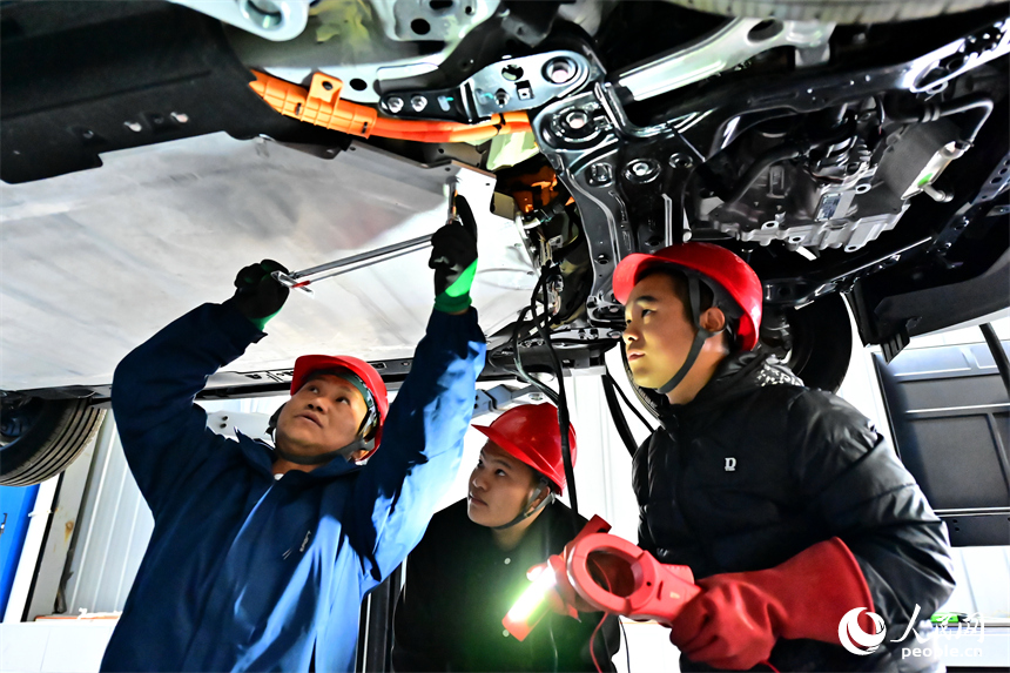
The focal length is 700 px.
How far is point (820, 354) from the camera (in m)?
1.828
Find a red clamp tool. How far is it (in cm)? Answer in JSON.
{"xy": [610, 569], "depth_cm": 107.2}
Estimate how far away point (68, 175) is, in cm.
121.0
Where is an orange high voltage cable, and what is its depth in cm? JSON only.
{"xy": [369, 118], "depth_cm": 112.6}
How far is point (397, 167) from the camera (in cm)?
124.4
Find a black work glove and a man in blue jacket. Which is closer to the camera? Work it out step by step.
Black work glove: pixel (455, 260), depth ≈ 132.8 cm
Man in blue jacket: pixel (285, 498), depth ≈ 147.5 cm
Compare the depths: 132.8 < 147.5
Closer to the camera: black work glove
